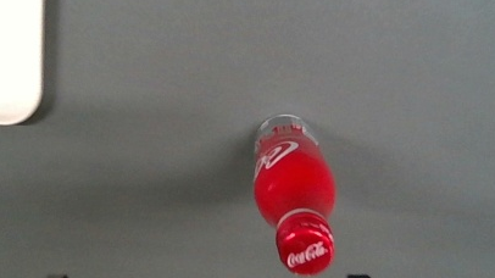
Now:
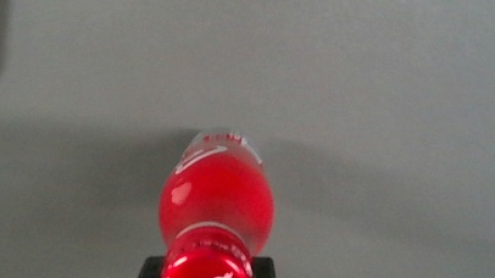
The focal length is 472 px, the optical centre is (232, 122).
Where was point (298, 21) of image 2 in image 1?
[334, 34]
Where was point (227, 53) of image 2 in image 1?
[268, 69]
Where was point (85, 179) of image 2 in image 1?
[143, 196]
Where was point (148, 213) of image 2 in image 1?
[203, 224]
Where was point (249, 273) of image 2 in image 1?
on the gripper
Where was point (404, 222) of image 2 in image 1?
[446, 216]
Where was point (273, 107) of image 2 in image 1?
[316, 118]
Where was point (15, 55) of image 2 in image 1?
[68, 86]
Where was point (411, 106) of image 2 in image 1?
[448, 107]
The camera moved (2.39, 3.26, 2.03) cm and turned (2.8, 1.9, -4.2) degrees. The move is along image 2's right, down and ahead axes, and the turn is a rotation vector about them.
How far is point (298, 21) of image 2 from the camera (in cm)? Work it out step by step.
Match in image 1: (334, 34)
Lens distortion: small
Without the rotation = (334, 34) rotated by (-2.8, -1.9, 4.2) degrees = (322, 65)
Disparity in y = 65 - 21 = 44 px
Pixels from centre = 65 - 122 = -57 px
Depth = (focal length * move down - pixels from centre * move ahead) / disparity = (472 * 3.26 - (-57) * 2.03) / 44 = (1538.72 - (-115.71)) / 44 = 1654.43 / 44 = 37.6 cm
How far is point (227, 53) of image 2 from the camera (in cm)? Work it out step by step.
Match in image 1: (268, 69)
Lens distortion: small
Without the rotation = (268, 69) rotated by (-2.8, -1.9, 4.2) degrees = (255, 95)
Disparity in y = 95 - 53 = 42 px
Pixels from centre = 95 - 122 = -27 px
Depth = (focal length * move down - pixels from centre * move ahead) / disparity = (472 * 3.26 - (-27) * 2.03) / 42 = (1538.72 - (-54.81)) / 42 = 1593.53 / 42 = 37.9 cm
